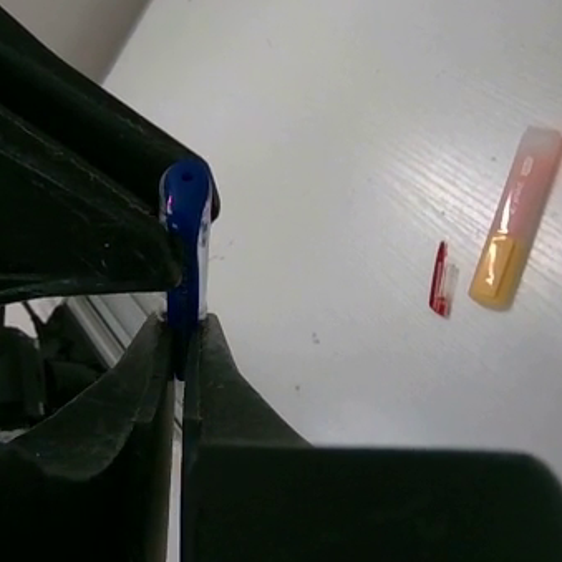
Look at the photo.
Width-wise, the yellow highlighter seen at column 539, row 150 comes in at 2.7 centimeters.
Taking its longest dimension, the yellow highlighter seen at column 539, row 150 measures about 11.8 centimeters.
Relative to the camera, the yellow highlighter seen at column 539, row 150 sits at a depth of 41.2 centimeters.
